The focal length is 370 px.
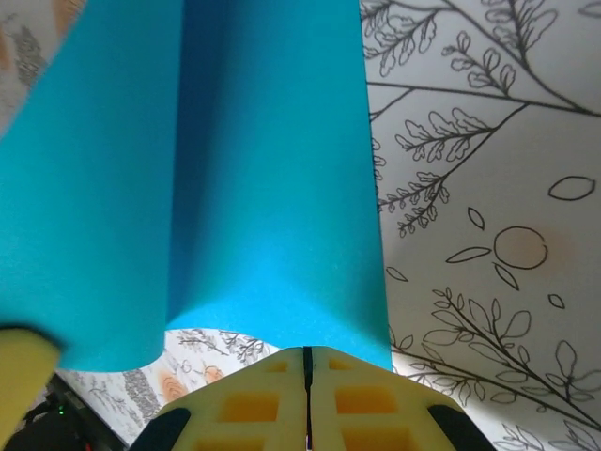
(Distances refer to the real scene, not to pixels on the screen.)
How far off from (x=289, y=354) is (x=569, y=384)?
57mm

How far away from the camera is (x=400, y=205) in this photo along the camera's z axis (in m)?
0.082

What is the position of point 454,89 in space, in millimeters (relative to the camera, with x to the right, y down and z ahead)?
(28, -25, 67)

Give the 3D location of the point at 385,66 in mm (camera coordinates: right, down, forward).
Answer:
(17, -32, 74)

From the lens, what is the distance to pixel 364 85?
3.07 inches

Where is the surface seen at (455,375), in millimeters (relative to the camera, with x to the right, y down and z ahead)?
(37, 36, 87)

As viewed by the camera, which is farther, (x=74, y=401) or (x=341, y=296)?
(x=74, y=401)

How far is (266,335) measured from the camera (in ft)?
0.426

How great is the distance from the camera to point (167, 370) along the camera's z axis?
0.669 feet

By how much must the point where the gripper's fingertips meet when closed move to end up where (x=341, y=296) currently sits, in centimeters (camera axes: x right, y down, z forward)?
(0.9, -1.6, 0.8)

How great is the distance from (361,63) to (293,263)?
52 mm

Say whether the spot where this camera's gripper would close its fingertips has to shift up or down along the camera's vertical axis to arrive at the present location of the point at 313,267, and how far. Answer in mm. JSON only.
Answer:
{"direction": "up", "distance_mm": 24}

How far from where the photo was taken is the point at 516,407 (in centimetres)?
8.0

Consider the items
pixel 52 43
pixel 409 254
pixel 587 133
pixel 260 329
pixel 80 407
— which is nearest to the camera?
pixel 587 133

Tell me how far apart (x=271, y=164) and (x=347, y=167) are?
2.3cm

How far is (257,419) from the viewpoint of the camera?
0.071 meters

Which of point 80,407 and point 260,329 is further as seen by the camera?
point 80,407

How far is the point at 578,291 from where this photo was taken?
65 millimetres

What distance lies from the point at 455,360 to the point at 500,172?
46 mm

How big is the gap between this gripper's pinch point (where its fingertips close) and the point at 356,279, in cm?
2.5

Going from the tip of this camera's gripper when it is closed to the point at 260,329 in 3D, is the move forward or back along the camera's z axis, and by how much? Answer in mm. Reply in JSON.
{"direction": "forward", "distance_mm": 37}

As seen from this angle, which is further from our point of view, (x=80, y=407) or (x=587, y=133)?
(x=80, y=407)

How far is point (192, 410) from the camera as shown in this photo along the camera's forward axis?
6.2cm

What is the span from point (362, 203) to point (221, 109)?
4.8 centimetres

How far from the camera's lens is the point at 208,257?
0.113 meters

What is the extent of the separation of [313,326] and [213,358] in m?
0.074

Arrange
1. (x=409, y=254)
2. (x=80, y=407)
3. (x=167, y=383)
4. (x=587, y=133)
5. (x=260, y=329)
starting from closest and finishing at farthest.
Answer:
(x=587, y=133), (x=409, y=254), (x=260, y=329), (x=167, y=383), (x=80, y=407)
